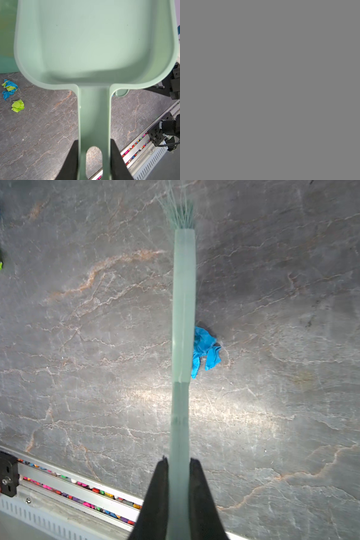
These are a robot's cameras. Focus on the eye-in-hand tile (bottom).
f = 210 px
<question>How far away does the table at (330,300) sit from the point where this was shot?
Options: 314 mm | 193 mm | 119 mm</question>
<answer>193 mm</answer>
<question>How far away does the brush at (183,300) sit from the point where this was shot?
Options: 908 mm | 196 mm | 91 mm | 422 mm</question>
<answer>91 mm</answer>
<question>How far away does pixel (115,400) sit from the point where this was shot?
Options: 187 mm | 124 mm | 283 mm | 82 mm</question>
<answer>283 mm</answer>
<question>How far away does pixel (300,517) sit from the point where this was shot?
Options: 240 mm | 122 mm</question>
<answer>240 mm</answer>
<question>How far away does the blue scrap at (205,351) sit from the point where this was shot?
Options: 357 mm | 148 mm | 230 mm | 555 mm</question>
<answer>230 mm</answer>
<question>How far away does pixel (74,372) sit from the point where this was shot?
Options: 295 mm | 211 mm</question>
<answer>295 mm</answer>
